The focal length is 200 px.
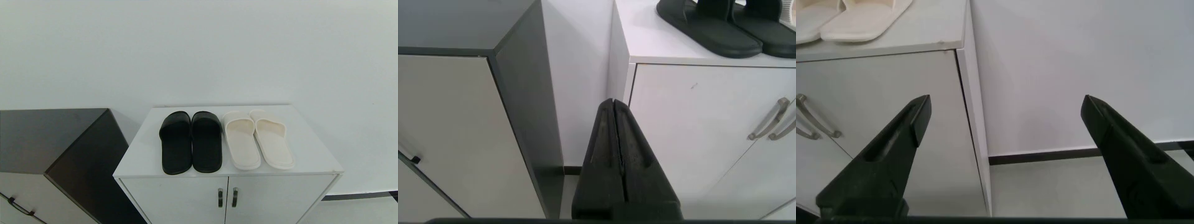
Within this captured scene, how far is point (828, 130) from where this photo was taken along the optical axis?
1.126 feet

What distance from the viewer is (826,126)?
339 millimetres

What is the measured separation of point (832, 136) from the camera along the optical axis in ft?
1.15

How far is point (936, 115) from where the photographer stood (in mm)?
333

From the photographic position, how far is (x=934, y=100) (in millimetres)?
309
